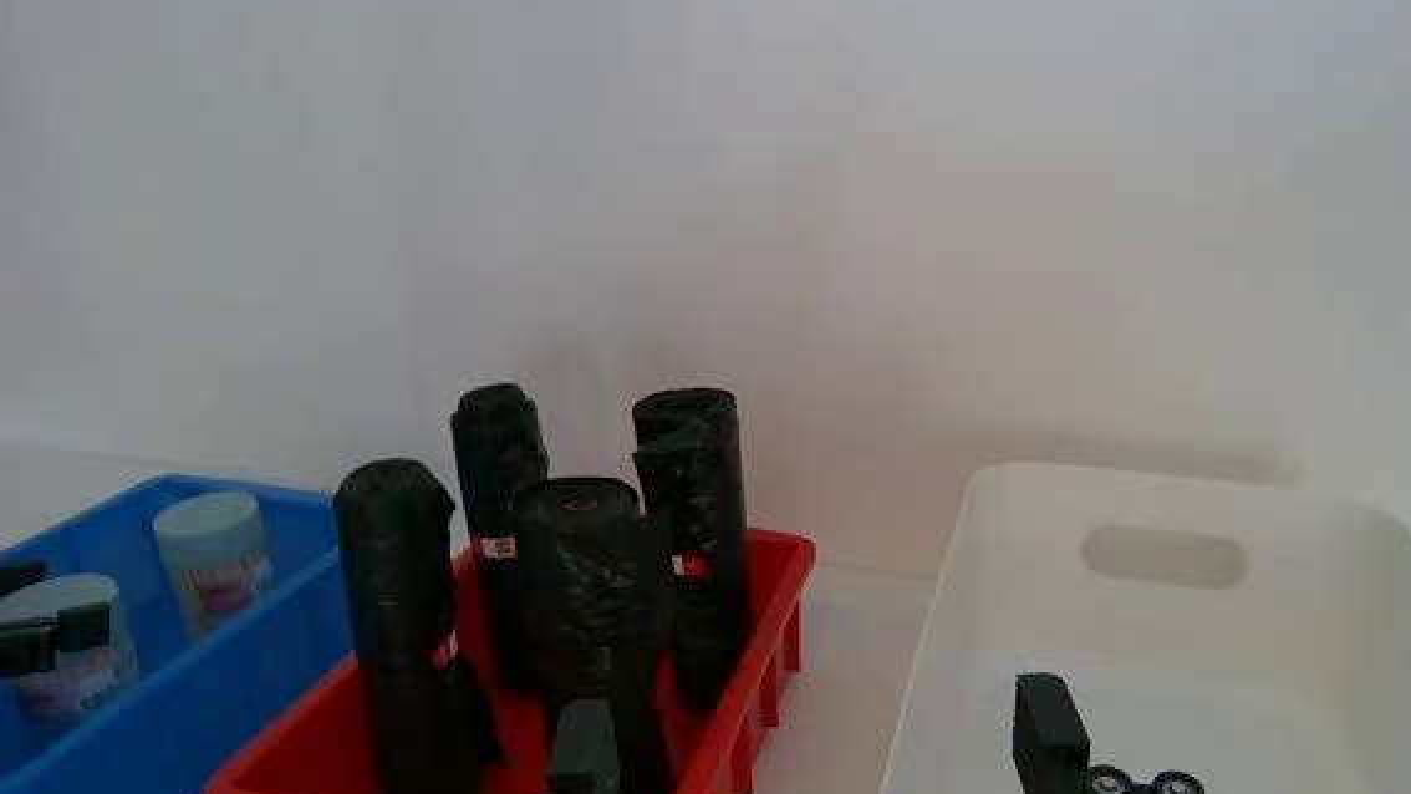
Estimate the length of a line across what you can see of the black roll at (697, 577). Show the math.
Physical span ≈ 15.7 cm
Opposite edges: (683, 392), (707, 709)
Apparent span = √((707 - 683)² + (709 - 392)²) = 318 px
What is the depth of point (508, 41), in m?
0.56
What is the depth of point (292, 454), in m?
0.73
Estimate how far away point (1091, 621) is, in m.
0.50
